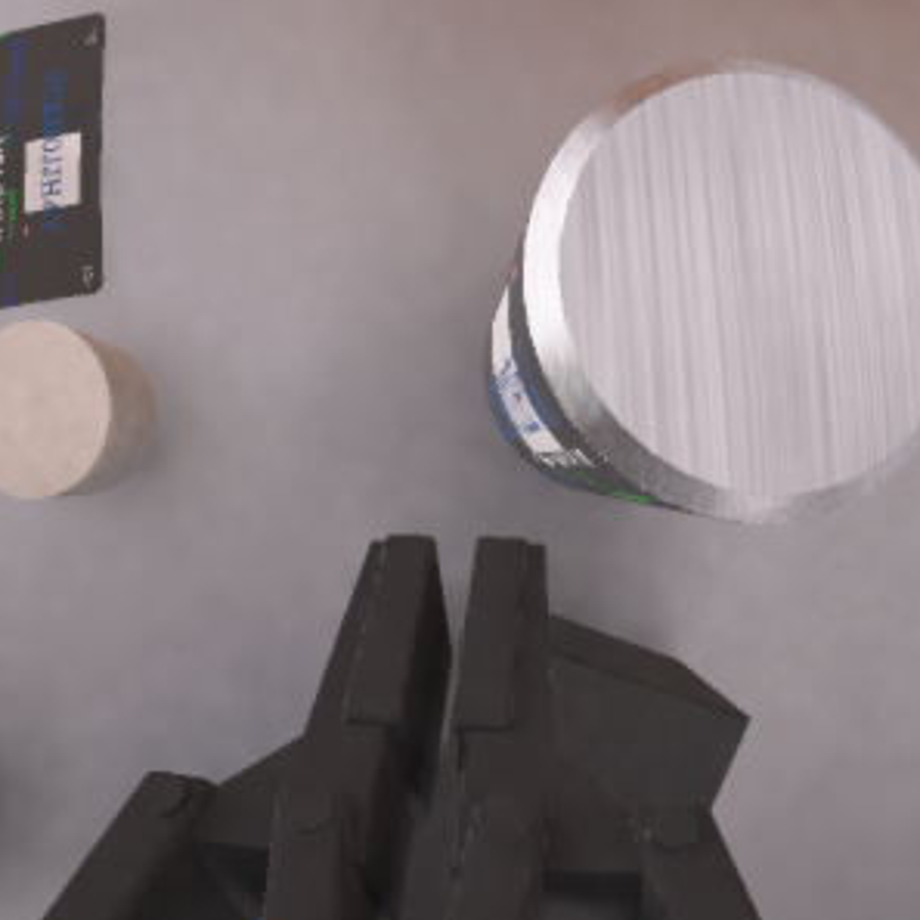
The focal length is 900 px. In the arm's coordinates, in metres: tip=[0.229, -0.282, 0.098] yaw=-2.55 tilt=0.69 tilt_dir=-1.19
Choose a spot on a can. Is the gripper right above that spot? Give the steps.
Can: pixel (729, 298)
Where the gripper would land if it went straight down: (453, 532)
Error right in the image ≈ 0.034 m
Error up in the image ≈ 0.040 m
Image right, in the arm's axes = (cos(yaw), sin(yaw)) = (cos(-2.55), sin(-2.55)) = (-0.830, -0.558)
Image up, in the arm's axes = (-sin(yaw), cos(yaw)) = (0.558, -0.830)
Move = error right * image right + error up * image up = 0.034 * (-0.830, -0.558) + 0.040 * (0.558, -0.830) = (-0.006, -0.052) m
Goal = tip + move = (0.229, -0.282) + (-0.006, -0.052) = (0.223, -0.334) m
Length of the move = sqrt((-0.006)^2 + (-0.052)^2) = 0.052 m
Lined up (within 0.02 m)? 0.052 >= 0.02, so no
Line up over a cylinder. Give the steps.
Cylinder: pixel (54, 413)
Where the gripper would land if it went straight down: (453, 532)
Error right in the image ≈ -0.093 m
Error up in the image ≈ 0.028 m
Image right, in the arm's axes = (cos(yaw), sin(yaw)) = (cos(-2.55), sin(-2.55)) = (-0.830, -0.558)
Image up, in the arm's axes = (-sin(yaw), cos(yaw)) = (0.558, -0.830)
Move = error right * image right + error up * image up = -0.093 * (-0.830, -0.558) + 0.028 * (0.558, -0.830) = (0.093, 0.029) m
Goal = tip + move = (0.229, -0.282) + (0.093, 0.029) = (0.322, -0.253) m
Length of the move = sqrt(0.093^2 + 0.029^2) = 0.097 m
Already lined up (within 0.02 m)? 0.097 >= 0.02, so no
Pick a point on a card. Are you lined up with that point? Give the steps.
Card: pixel (23, 168)
Where the gripper would land if it went straight down: (453, 532)
Error right in the image ≈ -0.127 m
Error up in the image ≈ 0.098 m
Image right, in the arm's axes = (cos(yaw), sin(yaw)) = (cos(-2.55), sin(-2.55)) = (-0.830, -0.558)
Image up, in the arm's axes = (-sin(yaw), cos(yaw)) = (0.558, -0.830)
Move = error right * image right + error up * image up = -0.127 * (-0.830, -0.558) + 0.098 * (0.558, -0.830) = (0.160, -0.010) m
Goal = tip + move = (0.229, -0.282) + (0.160, -0.010) = (0.389, -0.292) m
Length of the move = sqrt(0.160^2 + (-0.010)^2) = 0.160 m
Lined up (within 0.02 m)? 0.160 >= 0.02, so no
